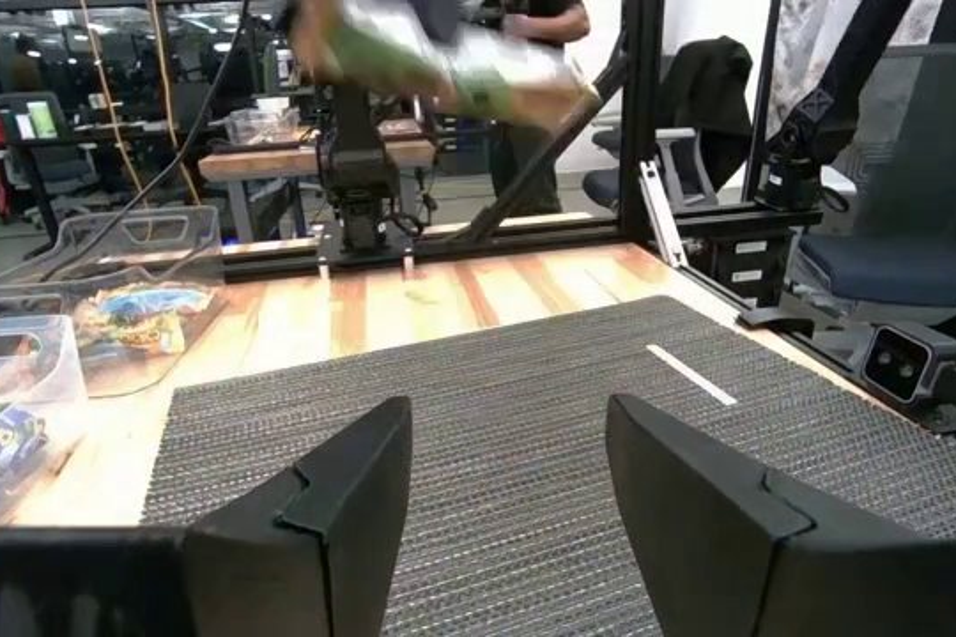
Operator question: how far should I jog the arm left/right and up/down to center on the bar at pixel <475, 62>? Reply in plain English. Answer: 0.5 cm to the left and 7.6 cm up in the tool frame.
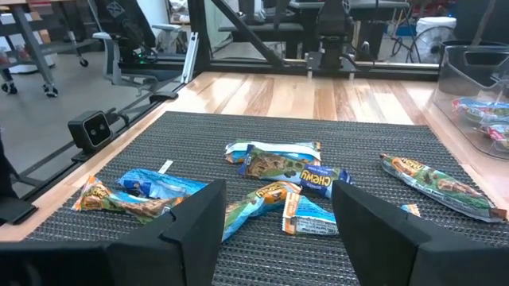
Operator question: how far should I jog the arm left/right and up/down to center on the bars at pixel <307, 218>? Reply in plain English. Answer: 4.0 cm to the right and 9.8 cm down in the tool frame.
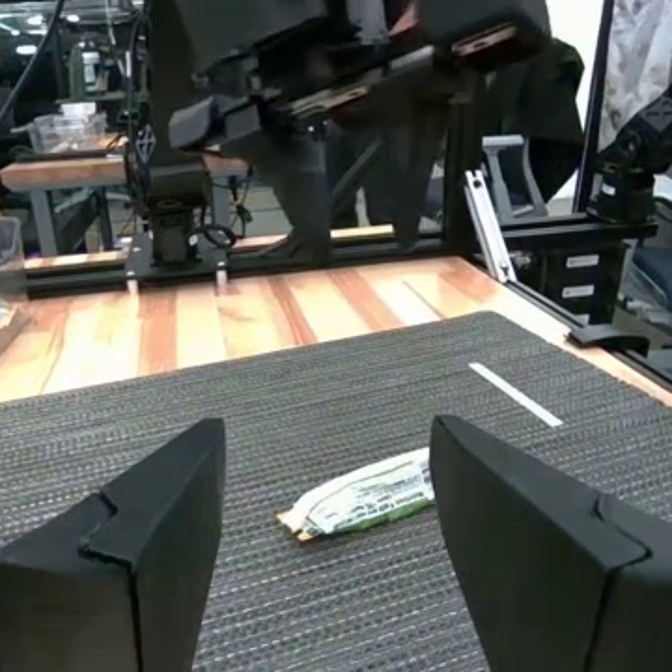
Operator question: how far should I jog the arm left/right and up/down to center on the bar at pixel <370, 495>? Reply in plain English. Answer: 4.1 cm to the right and 14.2 cm down in the tool frame.
